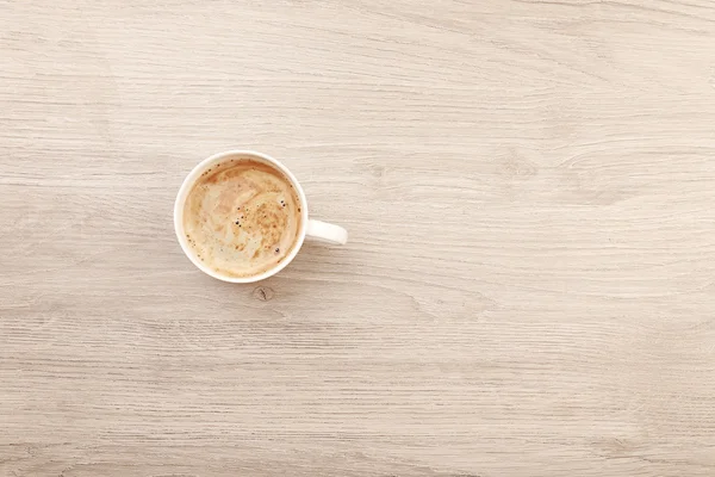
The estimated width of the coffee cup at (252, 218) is 9 cm.
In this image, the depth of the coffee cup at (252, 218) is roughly 69 cm.
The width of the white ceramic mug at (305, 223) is 8 cm.
